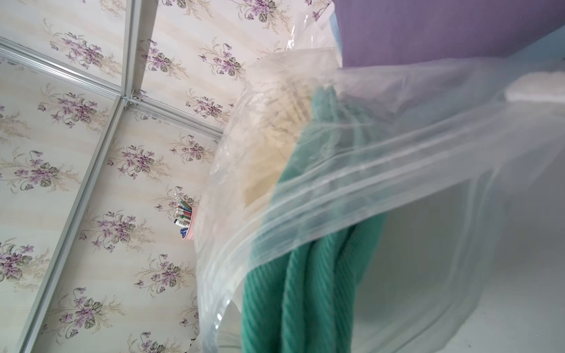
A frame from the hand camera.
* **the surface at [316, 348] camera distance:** 7cm
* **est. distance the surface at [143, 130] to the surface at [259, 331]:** 99cm
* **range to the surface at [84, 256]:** 68cm
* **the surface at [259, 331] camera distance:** 6cm
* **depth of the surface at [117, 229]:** 74cm
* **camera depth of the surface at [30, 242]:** 63cm
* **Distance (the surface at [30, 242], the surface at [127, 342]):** 36cm
